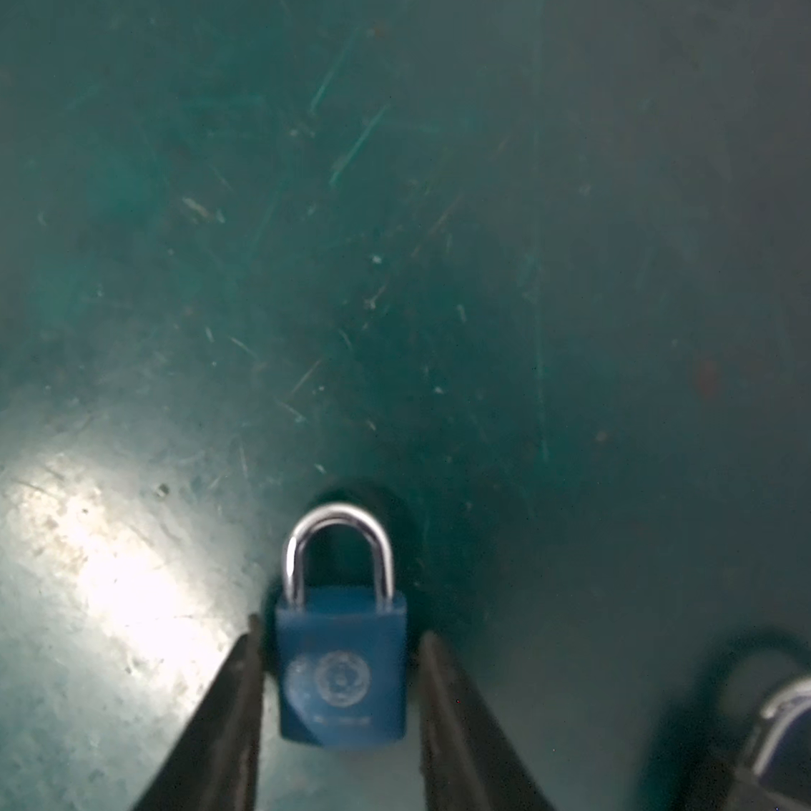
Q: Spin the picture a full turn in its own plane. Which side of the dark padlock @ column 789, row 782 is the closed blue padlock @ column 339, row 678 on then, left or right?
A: left
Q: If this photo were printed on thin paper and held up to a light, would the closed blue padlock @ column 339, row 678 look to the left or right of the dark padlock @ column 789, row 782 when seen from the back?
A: right
